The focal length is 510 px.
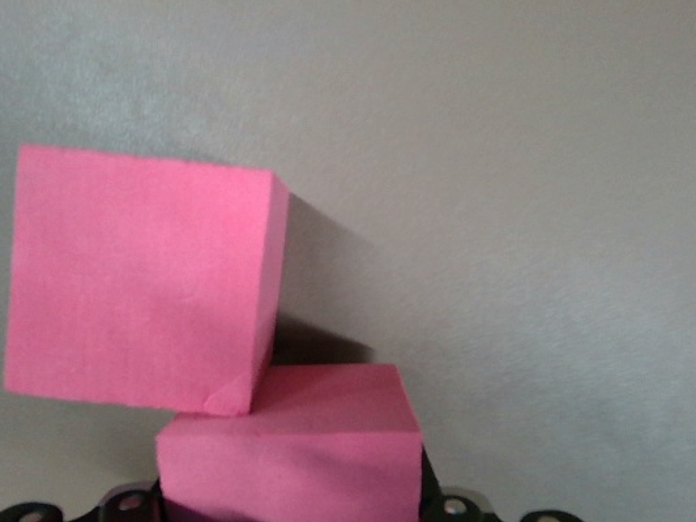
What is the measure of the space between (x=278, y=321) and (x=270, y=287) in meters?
0.04

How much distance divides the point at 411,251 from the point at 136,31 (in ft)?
0.40

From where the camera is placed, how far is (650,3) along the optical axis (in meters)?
0.18

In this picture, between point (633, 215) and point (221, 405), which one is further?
point (633, 215)

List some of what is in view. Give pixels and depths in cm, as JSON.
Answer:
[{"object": "red block", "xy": [293, 478], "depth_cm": 11.3}]

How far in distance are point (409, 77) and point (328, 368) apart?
0.10 metres

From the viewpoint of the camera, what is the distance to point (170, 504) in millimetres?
116

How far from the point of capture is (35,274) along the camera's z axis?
11.5cm

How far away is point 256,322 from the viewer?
0.398 feet

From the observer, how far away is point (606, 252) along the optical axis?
0.18 m

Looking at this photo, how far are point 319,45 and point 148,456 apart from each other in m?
0.16

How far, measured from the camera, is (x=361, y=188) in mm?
179

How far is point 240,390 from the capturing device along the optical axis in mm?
119

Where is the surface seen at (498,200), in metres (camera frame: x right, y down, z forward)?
(0.053, -0.021, 0.181)

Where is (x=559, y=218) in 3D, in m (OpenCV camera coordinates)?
(0.075, -0.015, 0.182)

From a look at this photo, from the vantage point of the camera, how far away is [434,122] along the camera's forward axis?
0.587 feet

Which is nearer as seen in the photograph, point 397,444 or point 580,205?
point 397,444
